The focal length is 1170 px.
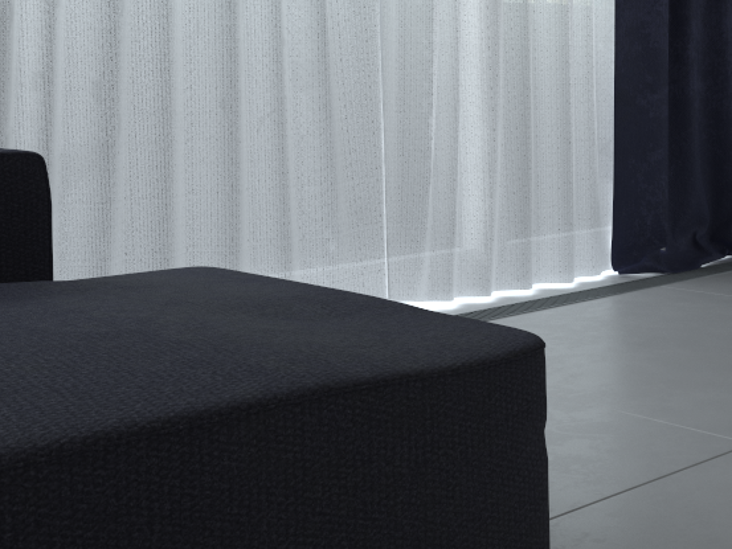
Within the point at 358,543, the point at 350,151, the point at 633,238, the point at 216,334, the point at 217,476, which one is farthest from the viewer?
the point at 633,238

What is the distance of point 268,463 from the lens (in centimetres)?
111

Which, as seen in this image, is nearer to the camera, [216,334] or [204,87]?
[216,334]

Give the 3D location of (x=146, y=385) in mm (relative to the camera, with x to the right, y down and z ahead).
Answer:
(-199, 99, 1120)

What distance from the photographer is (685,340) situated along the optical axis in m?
2.64

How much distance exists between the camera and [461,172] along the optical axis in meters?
3.18

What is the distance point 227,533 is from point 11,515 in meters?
0.20

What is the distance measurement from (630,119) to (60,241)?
5.92 feet

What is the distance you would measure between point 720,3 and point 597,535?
2599mm

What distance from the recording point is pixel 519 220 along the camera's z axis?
10.7 ft

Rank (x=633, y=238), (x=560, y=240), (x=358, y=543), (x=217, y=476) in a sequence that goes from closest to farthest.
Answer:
1. (x=217, y=476)
2. (x=358, y=543)
3. (x=560, y=240)
4. (x=633, y=238)

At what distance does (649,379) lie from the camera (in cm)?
232

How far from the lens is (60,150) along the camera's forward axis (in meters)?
2.50

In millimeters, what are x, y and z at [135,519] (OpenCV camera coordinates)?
(-190, 200, 1038)

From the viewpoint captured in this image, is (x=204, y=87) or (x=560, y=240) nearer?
(x=204, y=87)

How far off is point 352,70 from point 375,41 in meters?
0.10

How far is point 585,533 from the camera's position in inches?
61.2

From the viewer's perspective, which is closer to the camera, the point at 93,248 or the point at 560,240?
the point at 93,248

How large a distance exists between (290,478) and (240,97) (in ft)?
5.46

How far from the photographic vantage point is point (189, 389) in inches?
43.9

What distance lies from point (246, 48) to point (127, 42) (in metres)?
0.31

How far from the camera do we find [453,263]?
10.3ft

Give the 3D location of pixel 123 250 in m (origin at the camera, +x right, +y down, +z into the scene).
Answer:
(-0.52, -0.06, 2.60)
